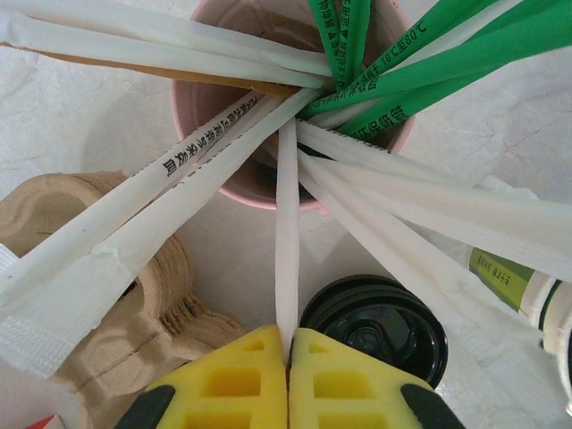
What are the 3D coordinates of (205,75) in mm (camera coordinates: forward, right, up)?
(130, -29, 52)

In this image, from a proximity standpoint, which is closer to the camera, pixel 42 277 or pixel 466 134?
pixel 42 277

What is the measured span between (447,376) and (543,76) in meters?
0.211

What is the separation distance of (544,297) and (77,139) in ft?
1.011

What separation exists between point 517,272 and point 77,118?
1.001 ft

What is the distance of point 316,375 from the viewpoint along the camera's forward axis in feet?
0.226

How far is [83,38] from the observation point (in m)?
0.093

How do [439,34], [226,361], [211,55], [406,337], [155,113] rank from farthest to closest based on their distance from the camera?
[155,113] > [406,337] > [211,55] > [439,34] > [226,361]

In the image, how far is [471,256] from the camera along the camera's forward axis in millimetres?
225

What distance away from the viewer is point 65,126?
0.272 meters

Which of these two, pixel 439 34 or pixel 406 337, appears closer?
pixel 439 34

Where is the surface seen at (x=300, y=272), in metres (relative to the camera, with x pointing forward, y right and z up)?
(0.257, 0.014, -0.041)

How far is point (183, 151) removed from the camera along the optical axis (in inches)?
4.56

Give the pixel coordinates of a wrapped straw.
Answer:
(286, 223)

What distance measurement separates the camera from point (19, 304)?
2.87 inches

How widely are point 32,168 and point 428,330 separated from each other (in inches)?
12.46

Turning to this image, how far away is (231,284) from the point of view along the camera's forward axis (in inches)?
10.51

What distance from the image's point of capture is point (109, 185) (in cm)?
19.3
